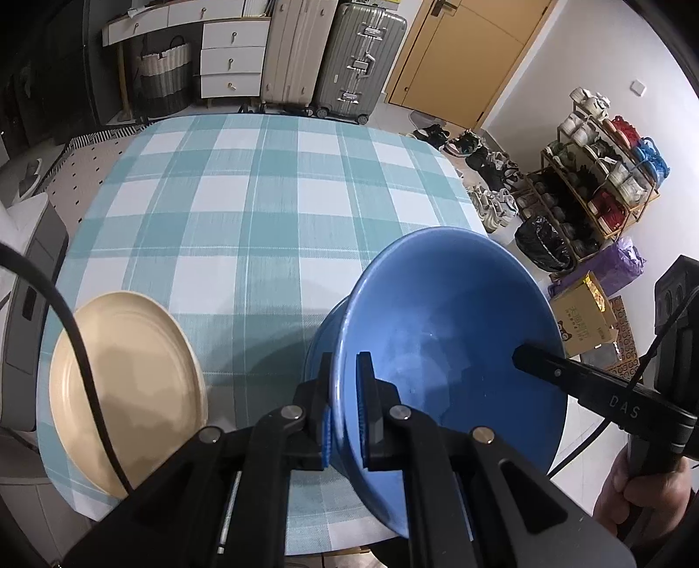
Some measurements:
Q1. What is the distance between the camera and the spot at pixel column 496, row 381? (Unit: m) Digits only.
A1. 0.167

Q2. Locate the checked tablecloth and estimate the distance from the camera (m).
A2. column 262, row 209, 0.332 metres

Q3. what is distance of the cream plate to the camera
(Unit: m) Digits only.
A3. 0.179

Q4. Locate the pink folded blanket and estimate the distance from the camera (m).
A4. Not in view.

